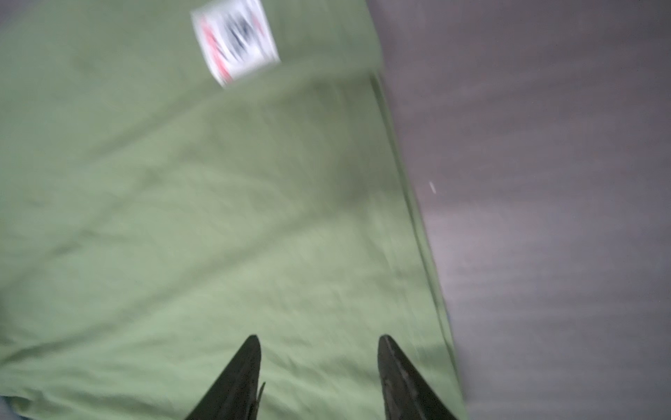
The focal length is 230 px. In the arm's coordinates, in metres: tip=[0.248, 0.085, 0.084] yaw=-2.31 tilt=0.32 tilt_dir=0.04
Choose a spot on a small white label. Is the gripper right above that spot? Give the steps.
Small white label: pixel (231, 27)
Spot straight below the gripper: (344, 264)
Offset right in the picture ~ -0.069 m
Offset up in the picture ~ 0.136 m
Picture right, in the arm's axes = (cos(yaw), sin(yaw)) = (cos(-2.31), sin(-2.31)) = (-0.674, -0.739)
Picture up, in the arm's axes = (-sin(yaw), cos(yaw)) = (0.739, -0.674)
Move = offset right * picture right + offset up * picture up = -0.069 * (-0.674, -0.739) + 0.136 * (0.739, -0.674) = (0.147, -0.041) m
Goal = tip + move = (0.248, 0.085) + (0.147, -0.041) = (0.395, 0.044) m
Length of the move = sqrt(0.147**2 + (-0.041)**2) = 0.153 m
Lined up (within 0.02 m)? 0.153 >= 0.02, so no
